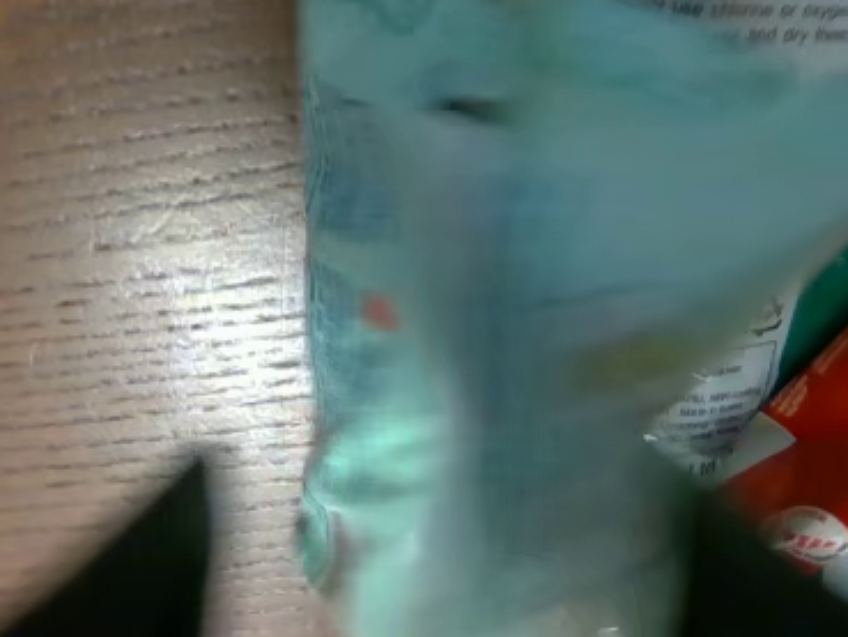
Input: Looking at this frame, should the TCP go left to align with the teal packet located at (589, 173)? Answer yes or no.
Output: no
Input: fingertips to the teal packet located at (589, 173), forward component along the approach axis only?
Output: 2.9 centimeters
